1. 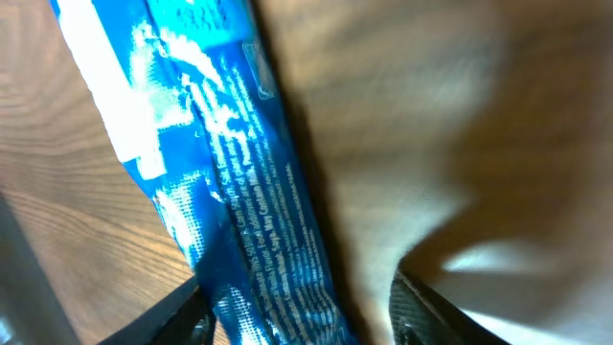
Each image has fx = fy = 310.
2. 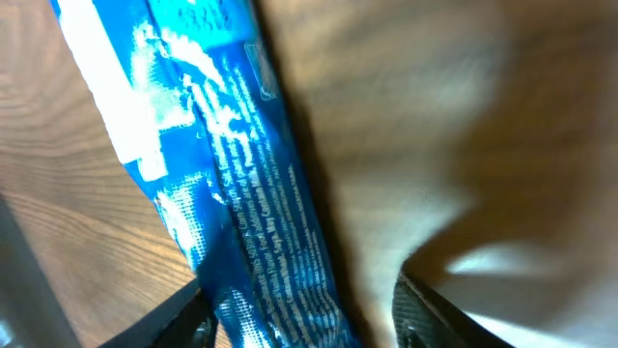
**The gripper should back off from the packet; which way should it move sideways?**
right

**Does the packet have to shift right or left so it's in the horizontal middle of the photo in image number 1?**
right

